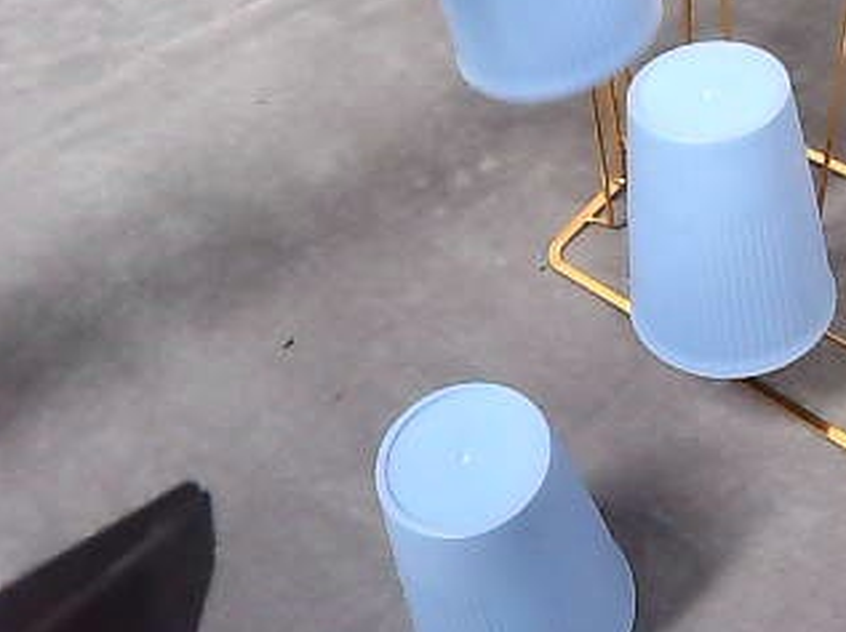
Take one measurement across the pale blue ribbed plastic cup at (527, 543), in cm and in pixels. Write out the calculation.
Physical size ~ 7.2 cm
Opposite edges: (401, 577), (605, 523)
Size in the image = sqrt((605 - 401)**2 + (577 - 523)**2) = 211 px
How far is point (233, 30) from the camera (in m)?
0.723
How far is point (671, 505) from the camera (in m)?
0.473
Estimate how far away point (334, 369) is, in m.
0.542
